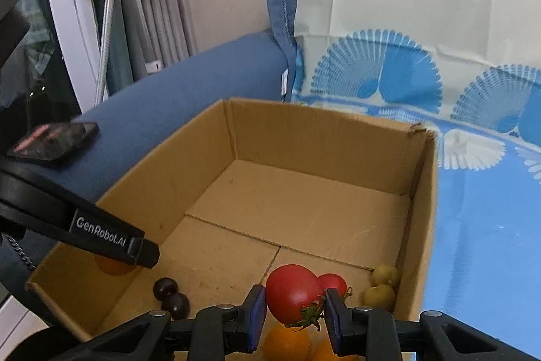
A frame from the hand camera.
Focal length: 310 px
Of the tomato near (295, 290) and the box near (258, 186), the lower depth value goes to the tomato.
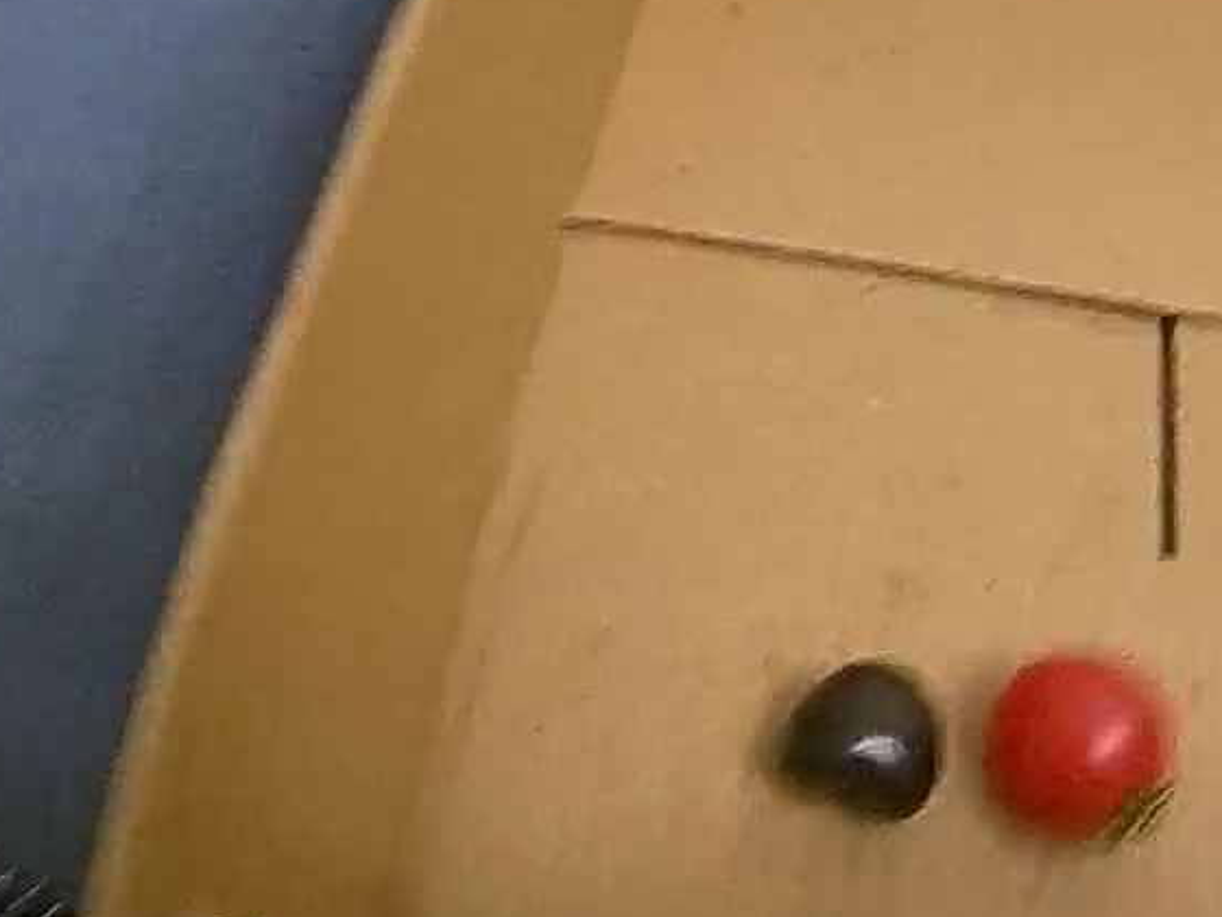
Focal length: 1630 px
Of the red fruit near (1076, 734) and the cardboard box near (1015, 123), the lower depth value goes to the red fruit.
